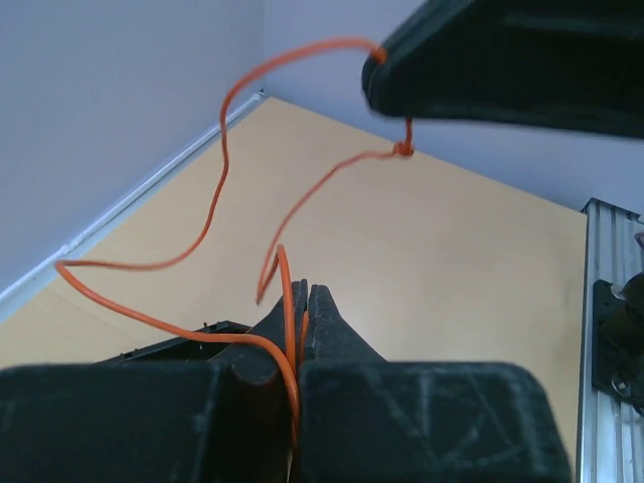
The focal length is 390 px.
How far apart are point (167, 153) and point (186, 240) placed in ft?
0.65

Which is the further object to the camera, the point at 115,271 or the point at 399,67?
the point at 115,271

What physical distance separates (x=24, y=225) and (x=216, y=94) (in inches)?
16.16

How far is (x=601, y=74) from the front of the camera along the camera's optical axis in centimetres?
9.8

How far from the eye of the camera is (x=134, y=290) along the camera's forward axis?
1.775 ft

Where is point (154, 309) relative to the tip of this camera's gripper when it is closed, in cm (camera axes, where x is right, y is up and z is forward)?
(-22.3, -6.7, 37.6)

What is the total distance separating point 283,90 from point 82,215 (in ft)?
1.69

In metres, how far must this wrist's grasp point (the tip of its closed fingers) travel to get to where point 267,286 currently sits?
0.42

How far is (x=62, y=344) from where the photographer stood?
481 millimetres

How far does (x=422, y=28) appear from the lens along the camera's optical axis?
9.1 centimetres

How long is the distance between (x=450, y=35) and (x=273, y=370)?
0.08 m

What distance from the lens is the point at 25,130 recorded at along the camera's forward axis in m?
0.45

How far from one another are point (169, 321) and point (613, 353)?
0.61 meters

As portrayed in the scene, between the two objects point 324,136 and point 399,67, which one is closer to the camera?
point 399,67

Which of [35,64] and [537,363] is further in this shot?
[537,363]

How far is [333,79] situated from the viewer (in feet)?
2.70

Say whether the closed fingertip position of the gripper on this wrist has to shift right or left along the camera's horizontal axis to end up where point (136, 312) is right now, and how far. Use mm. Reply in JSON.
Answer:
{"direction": "left", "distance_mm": 244}

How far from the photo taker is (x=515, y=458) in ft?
0.10

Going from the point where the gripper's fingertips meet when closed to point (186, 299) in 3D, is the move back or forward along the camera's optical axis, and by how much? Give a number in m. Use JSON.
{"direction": "forward", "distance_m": 0.392}

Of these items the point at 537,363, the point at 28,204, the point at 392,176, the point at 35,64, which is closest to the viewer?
the point at 35,64

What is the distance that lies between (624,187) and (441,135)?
1.143 ft

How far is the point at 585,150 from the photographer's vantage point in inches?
27.75

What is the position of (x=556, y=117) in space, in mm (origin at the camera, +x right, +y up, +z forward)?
(62, 35, 104)

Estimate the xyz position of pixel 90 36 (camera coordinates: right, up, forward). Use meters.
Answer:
(-0.287, 0.257, 0.476)

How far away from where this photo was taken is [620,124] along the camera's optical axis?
107 mm

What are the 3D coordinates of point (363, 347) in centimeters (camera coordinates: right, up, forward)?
(0.8, -2.2, 8.5)

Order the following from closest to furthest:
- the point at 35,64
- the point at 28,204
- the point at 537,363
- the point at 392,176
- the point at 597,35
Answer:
the point at 597,35 < the point at 35,64 < the point at 28,204 < the point at 537,363 < the point at 392,176
